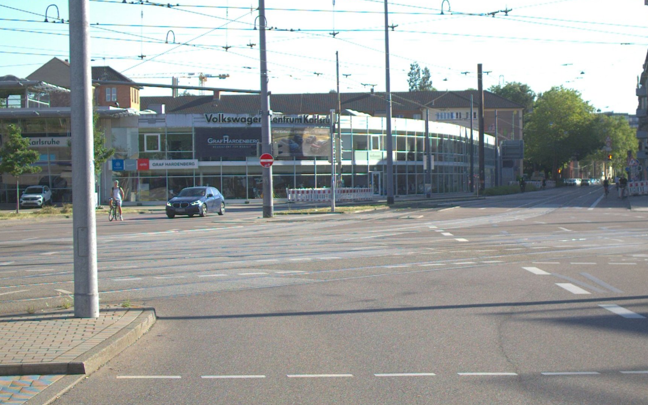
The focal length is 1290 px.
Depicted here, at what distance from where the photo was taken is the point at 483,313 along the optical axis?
15.8 metres

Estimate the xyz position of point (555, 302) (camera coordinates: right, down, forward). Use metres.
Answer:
(3.07, 1.32, 17.11)

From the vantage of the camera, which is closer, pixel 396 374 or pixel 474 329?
pixel 396 374

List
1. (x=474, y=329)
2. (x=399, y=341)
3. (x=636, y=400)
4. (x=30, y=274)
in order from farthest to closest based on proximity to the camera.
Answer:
1. (x=30, y=274)
2. (x=474, y=329)
3. (x=399, y=341)
4. (x=636, y=400)

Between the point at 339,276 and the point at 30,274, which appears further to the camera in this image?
the point at 30,274

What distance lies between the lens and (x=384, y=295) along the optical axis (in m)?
17.8

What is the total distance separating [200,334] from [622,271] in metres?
10.6

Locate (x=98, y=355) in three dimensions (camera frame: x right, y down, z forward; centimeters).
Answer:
(-187, 126, 1078)

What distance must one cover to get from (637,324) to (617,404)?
5367mm

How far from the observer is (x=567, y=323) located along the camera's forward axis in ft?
48.5

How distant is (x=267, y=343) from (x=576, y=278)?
8972 mm

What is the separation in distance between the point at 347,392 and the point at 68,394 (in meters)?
2.07

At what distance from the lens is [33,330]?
12630mm

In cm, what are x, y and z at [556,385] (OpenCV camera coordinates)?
(185, 145, 1027)

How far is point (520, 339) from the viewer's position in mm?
13346

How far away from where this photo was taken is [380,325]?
14424 mm

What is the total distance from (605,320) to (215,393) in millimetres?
6856

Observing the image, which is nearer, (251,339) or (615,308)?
(251,339)

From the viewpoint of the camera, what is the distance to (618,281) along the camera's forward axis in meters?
19.8

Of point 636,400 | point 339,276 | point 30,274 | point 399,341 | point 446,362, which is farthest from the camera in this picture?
point 30,274

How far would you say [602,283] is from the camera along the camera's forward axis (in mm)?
19768

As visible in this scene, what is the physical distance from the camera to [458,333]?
1369 centimetres

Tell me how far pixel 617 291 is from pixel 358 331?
6152 millimetres
